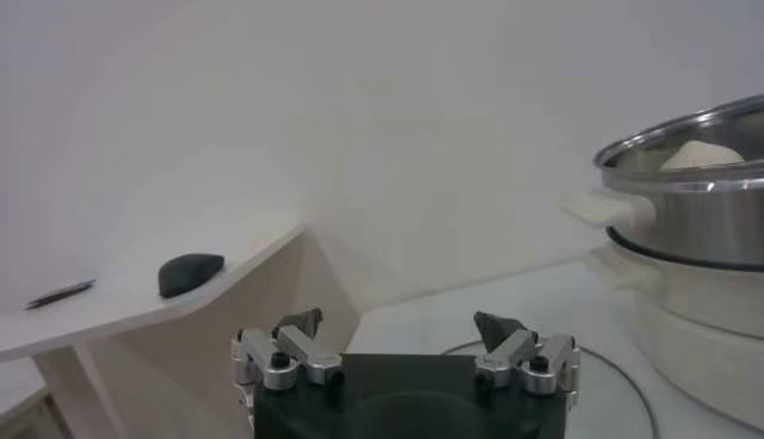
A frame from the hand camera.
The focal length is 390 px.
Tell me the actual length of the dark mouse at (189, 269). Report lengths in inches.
3.5 in

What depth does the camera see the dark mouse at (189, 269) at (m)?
0.522 m

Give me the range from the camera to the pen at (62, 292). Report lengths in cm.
87.2 cm

